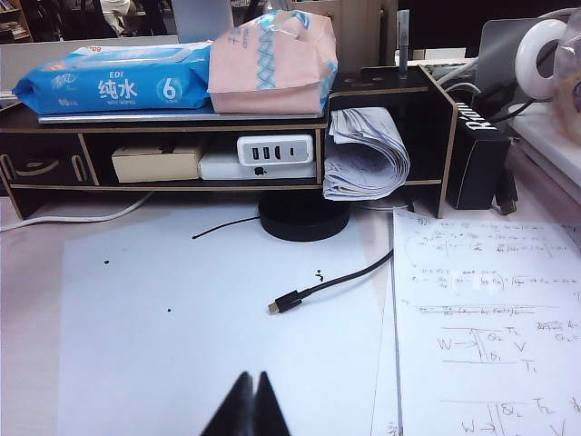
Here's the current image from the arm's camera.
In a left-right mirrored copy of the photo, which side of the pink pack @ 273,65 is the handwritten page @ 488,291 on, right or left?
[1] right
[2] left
[2]

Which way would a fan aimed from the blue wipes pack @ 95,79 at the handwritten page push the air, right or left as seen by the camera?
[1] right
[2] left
[1]

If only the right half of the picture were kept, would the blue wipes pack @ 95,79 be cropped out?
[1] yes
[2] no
[1]

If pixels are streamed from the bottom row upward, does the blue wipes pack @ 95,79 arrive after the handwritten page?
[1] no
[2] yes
[2]

